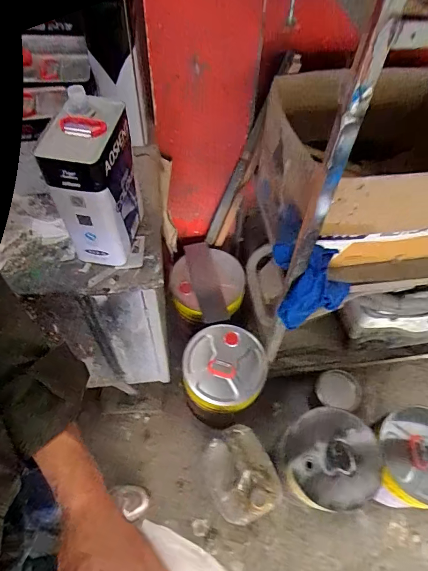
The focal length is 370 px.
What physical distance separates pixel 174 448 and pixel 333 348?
68.2cm

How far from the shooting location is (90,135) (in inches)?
22.12

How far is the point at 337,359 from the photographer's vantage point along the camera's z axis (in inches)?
53.45

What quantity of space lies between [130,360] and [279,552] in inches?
31.25

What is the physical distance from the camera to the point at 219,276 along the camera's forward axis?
1.306 meters

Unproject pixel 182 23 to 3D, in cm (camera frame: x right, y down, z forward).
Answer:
(-6.7, -55.6, 78.7)

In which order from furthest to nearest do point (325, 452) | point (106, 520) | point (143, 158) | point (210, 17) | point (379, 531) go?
point (379, 531)
point (325, 452)
point (143, 158)
point (210, 17)
point (106, 520)

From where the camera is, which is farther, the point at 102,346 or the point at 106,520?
the point at 102,346

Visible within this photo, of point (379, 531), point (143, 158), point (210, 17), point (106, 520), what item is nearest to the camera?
point (106, 520)

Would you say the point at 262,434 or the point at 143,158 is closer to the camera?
the point at 143,158

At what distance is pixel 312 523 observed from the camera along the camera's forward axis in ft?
4.079

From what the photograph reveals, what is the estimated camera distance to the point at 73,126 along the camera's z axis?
1.836ft

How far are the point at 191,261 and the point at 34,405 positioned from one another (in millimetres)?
982

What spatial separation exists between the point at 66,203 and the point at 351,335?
42.00 inches

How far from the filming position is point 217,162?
115.5cm

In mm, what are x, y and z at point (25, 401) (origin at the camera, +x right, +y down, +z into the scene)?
(-187, 115, 367)

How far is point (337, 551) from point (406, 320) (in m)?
0.781

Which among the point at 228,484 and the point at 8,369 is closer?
the point at 8,369

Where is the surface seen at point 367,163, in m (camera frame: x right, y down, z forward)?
(0.396, -0.314, 0.960)

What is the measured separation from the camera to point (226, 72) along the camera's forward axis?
32.03 inches

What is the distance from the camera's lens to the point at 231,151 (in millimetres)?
1109

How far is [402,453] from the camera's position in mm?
1060

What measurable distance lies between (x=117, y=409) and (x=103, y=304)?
2.300 feet
